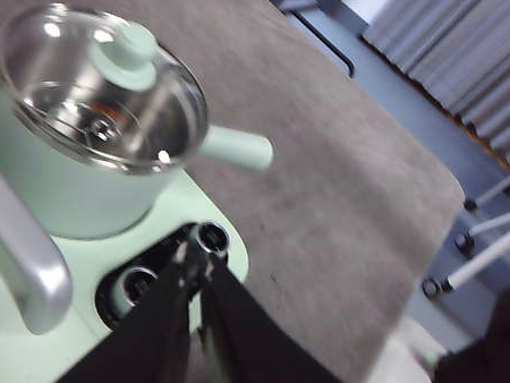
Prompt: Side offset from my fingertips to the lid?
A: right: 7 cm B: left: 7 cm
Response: B

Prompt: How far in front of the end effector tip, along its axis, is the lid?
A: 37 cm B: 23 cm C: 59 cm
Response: B

